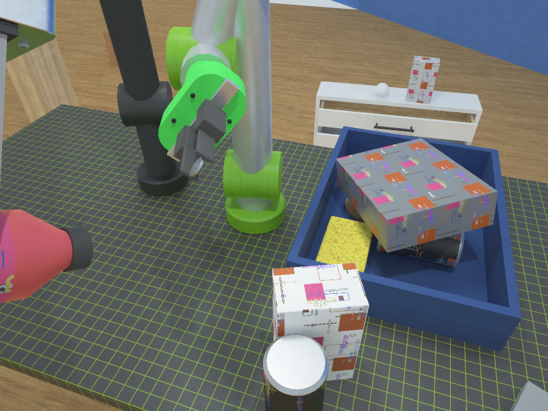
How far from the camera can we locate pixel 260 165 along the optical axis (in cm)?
65.4

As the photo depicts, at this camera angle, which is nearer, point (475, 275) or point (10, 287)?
point (10, 287)

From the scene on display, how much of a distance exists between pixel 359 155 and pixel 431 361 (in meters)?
0.351

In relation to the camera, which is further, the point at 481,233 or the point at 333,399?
the point at 481,233

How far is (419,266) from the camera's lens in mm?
657

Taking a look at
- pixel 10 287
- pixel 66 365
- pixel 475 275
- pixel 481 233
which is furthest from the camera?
pixel 481 233

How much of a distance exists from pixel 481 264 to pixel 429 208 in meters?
0.188

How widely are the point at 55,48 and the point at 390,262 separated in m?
1.978

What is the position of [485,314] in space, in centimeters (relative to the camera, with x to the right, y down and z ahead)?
(26.5, 13.7, 51.3)

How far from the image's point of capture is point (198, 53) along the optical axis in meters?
0.486

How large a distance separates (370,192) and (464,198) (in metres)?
0.127

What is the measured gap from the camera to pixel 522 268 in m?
0.657

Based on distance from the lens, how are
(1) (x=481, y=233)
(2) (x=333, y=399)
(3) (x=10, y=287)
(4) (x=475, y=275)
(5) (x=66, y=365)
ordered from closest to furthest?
1. (3) (x=10, y=287)
2. (2) (x=333, y=399)
3. (5) (x=66, y=365)
4. (4) (x=475, y=275)
5. (1) (x=481, y=233)

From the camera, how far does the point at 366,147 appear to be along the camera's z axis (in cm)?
86.3

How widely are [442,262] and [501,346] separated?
5.54 inches

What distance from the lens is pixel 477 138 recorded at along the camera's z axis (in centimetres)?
251.2

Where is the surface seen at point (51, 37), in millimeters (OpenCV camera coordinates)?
(-123, -93, 226)

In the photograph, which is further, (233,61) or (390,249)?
(390,249)

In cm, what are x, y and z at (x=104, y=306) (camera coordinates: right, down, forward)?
(-25.2, 15.0, 60.7)

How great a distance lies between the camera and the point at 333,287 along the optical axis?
0.438 meters

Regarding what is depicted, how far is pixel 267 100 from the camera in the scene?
59.0cm

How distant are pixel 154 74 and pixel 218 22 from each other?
22.3 centimetres

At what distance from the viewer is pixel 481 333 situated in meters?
0.537
